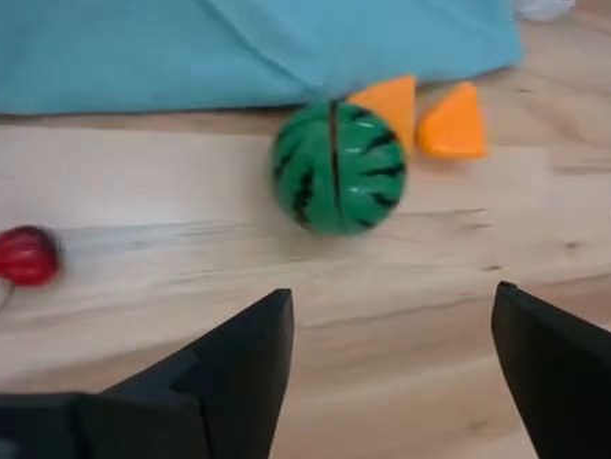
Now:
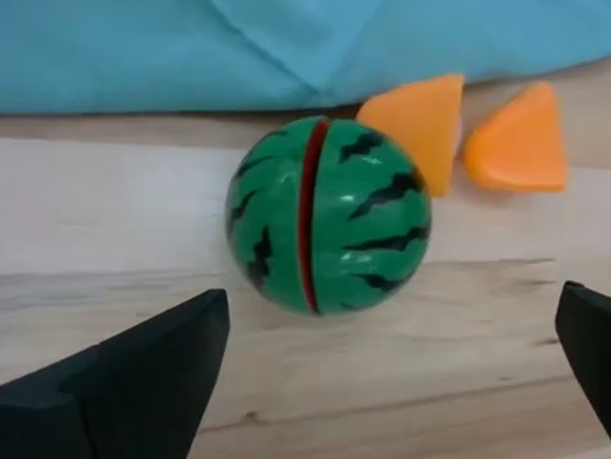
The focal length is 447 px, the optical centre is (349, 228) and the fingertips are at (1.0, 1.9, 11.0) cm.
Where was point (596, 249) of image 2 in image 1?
[515, 201]
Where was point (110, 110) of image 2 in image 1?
[171, 107]
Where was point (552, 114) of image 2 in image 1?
[475, 104]
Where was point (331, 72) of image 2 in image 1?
[323, 76]
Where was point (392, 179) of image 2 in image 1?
[381, 136]
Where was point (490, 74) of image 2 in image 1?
[428, 78]
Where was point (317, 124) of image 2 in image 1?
[331, 103]
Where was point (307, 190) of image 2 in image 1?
[330, 142]
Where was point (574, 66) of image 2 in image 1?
[481, 74]
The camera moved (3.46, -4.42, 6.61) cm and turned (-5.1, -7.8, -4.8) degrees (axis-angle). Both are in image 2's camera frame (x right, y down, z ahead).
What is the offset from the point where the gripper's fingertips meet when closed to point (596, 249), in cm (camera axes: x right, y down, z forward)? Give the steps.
Same point in image 1: (515, 201)
Lens distortion: small
Without the rotation = (515, 201) rotated by (5.1, 7.8, 4.8) degrees = (594, 175)
Parallax in y = 175 - 249 = -74 px
Pixels from centre = 175 - 228 = -53 px
Depth = (focal length · move down - pixels from centre · move ahead) / parallax = (447 · (-4.42) - (-53) · 6.61) / (-74) = (-1975.74 - (-350.33)) / (-74) = -1625.41 / (-74) = 22.0 cm
Right of the camera = (x - centre x) · depth / focal length = (596 - 349) · 22.0 / 447 = 12.2 cm
Down from the camera = (y - centre y) · depth / focal length = (249 - 228) · 22.0 / 447 = 1.0 cm
From the fingertips = (right, down, depth) - fingertips = (12.2, 1.0, 22.0) - (1.0, 1.9, 11.0) = (11.2, -0.9, 11.0) cm
Between the fingers? no
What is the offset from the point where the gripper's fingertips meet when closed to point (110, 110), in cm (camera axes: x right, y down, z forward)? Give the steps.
Same point in image 1: (171, 107)
Lens distortion: small
Without the rotation = (171, 107) rotated by (5.1, 7.8, 4.8) degrees = (246, 57)
Parallax in x = 246 - 110 = 136 px
Pixels from centre = 246 - 349 = -103 px
Depth = (focal length · move right - pixels from centre · move ahead) / parallax = (447 · 3.46 - (-103) · 6.61) / 136 = (1546.62 - (-680.83)) / 136 = 2227.45 / 136 = 16.4 cm
Right of the camera = (x - centre x) · depth / focal length = (110 - 349) · 16.4 / 447 = -8.8 cm
Down from the camera = (y - centre y) · depth / focal length = (110 - 228) · 16.4 / 447 = -4.3 cm
From the fingertips = (right, down, depth) - fingertips = (-8.8, -4.3, 16.4) - (1.0, 1.9, 11.0) = (-9.8, -6.2, 5.4) cm
Between the fingers? no
